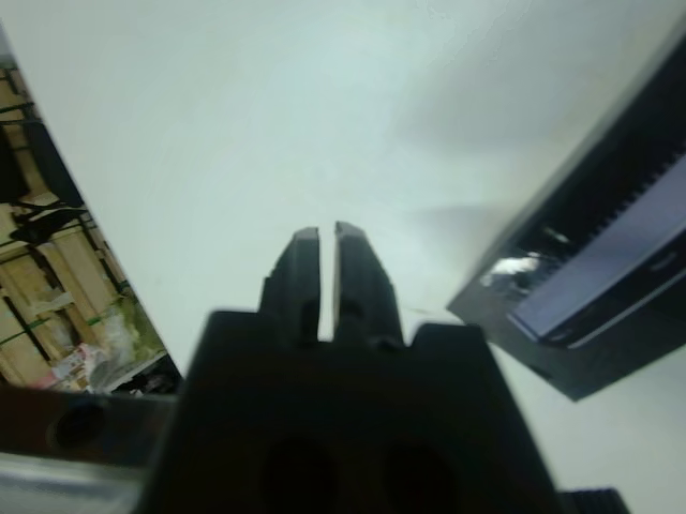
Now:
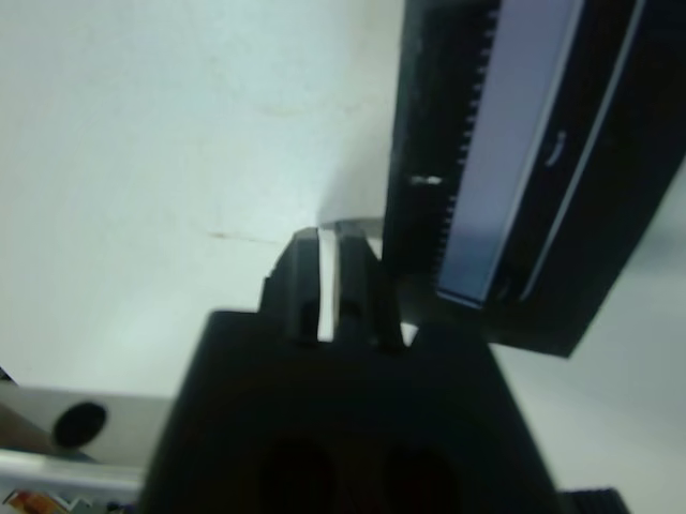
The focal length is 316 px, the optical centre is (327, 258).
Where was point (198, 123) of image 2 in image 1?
[425, 227]
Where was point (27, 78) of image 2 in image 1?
[285, 184]
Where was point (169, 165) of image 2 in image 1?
[388, 253]
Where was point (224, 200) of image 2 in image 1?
[432, 284]
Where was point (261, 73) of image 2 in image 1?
[496, 198]
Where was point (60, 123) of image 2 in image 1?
[303, 215]
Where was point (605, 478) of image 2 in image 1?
out of view
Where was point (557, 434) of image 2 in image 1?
out of view
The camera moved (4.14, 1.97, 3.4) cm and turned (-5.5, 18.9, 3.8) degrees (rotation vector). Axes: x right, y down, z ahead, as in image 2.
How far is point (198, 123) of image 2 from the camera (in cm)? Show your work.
Same point in image 1: (425, 227)
Lens distortion: small
Without the rotation = (425, 227) rotated by (5.5, -18.9, -3.8) degrees = (315, 195)
Shift in x = 315 − 198 = 117 px
Pixels from centre = 315 − 327 = -12 px
Depth = (focal length × move right − pixels from centre × move ahead) / shift = (316 × 4.14 − (-12) × 3.4) / 117 = (1308.24 − (-40.8)) / 117 = 1349.04 / 117 = 11.5 cm
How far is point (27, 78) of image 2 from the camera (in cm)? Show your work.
Same point in image 1: (285, 184)
Lens distortion: too large to triangulate
Depth by eye ≈ 13.0 cm
